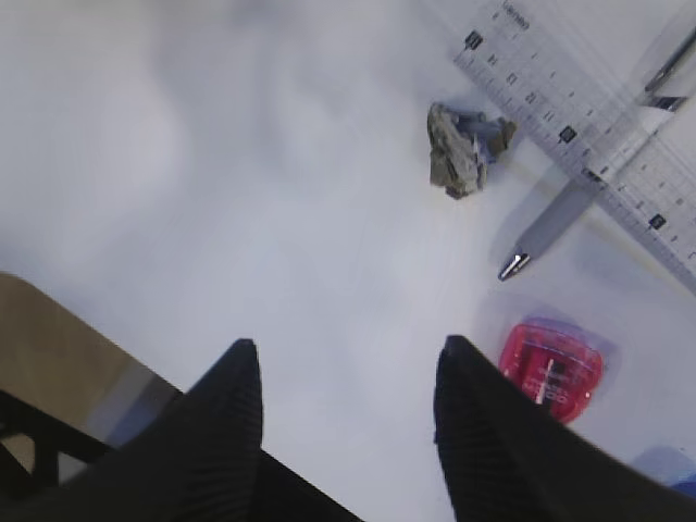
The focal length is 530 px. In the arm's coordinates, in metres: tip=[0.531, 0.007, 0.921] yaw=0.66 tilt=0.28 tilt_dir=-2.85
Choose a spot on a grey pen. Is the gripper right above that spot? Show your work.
Grey pen: pixel (573, 200)
Where the gripper would land: (411, 209)
Gap right in the picture: about 0.065 m
Gap up in the picture: about 0.009 m
Picture right, in the arm's axes = (cos(yaw), sin(yaw)) = (cos(0.66), sin(0.66)) = (0.790, 0.613)
Picture up, in the arm's axes = (-sin(yaw), cos(yaw)) = (-0.613, 0.790)
Move = gap right * picture right + gap up * picture up = 0.065 * (0.790, 0.613) + 0.009 * (-0.613, 0.790) = (0.046, 0.047) m
New position = tip + move = (0.531, 0.007) + (0.046, 0.047) = (0.577, 0.054) m
Distance to move = sqrt(0.046^2 + 0.047^2) = 0.066 m
Lined up (within 0.02 m)? 0.066 >= 0.02, so no
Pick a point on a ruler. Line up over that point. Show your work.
Ruler: pixel (588, 127)
Where the gripper would land: (411, 209)
Gap right in the picture: about 0.067 m
Gap up in the picture: about 0.037 m
Picture right, in the arm's axes = (cos(yaw), sin(yaw)) = (cos(0.66), sin(0.66)) = (0.790, 0.613)
Picture up, in the arm's axes = (-sin(yaw), cos(yaw)) = (-0.613, 0.790)
Move = gap right * picture right + gap up * picture up = 0.067 * (0.790, 0.613) + 0.037 * (-0.613, 0.790) = (0.030, 0.070) m
New position = tip + move = (0.531, 0.007) + (0.030, 0.070) = (0.561, 0.077) m
Distance to move = sqrt(0.030^2 + 0.070^2) = 0.076 m
Lined up already (within 0.02 m)? 0.076 >= 0.02, so no
